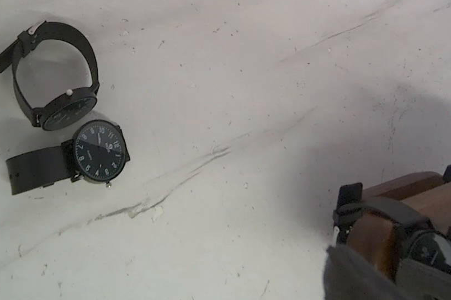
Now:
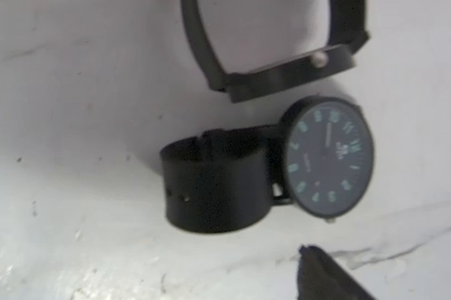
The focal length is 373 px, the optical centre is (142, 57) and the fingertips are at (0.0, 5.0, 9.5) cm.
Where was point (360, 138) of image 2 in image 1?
[118, 140]
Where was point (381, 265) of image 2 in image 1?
[148, 212]
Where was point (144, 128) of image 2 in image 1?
out of view
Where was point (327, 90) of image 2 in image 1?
[96, 117]
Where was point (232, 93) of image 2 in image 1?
[43, 125]
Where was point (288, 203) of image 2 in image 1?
[81, 178]
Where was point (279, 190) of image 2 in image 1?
[77, 173]
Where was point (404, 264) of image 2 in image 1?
[160, 209]
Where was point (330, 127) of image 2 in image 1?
[100, 135]
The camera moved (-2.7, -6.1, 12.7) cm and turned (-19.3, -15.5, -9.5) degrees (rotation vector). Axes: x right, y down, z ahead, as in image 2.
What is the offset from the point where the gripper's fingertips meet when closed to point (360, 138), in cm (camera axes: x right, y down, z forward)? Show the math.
Match in image 1: (118, 140)
Lens distortion: small
Corrected for the turn = (118, 140) rotated by (19.3, 15.5, 9.5) degrees = (217, 16)
Parallax in x = 217 - 360 = -143 px
Pixels from centre = 217 - 142 = 75 px
Depth = (focal length * move right - pixels from centre * move ahead) / parallax = (373 * (-2.7) - 75 * 12.7) / (-143) = (-1007.1 - 952.5) / (-143) = -1959.6 / (-143) = 13.7 cm
Right of the camera ~ 8.0 cm
Down from the camera ~ 2.8 cm
Offset = (right, down, depth) - fingertips = (8.0, 2.8, 13.7) - (0.0, 5.0, 9.5) = (8.0, -2.2, 4.2) cm
Between the fingers? no
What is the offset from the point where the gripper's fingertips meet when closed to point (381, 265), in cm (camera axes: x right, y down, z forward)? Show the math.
Match in image 1: (148, 212)
Lens distortion: small
Corrected for the turn = (148, 212) rotated by (19.3, 15.5, 9.5) degrees = (233, 88)
Parallax in y = 88 - 265 = -177 px
Pixels from centre = 88 - 57 = 31 px
Depth = (focal length * move down - pixels from centre * move ahead) / parallax = (373 * (-6.1) - 31 * 12.7) / (-177) = (-2275.3 - 393.7) / (-177) = -2669 / (-177) = 15.1 cm
Right of the camera ~ 9.7 cm
Down from the camera ~ 7.9 cm
Offset = (right, down, depth) - fingertips = (9.7, 7.9, 15.1) - (0.0, 5.0, 9.5) = (9.7, 2.9, 5.6) cm
Between the fingers? no
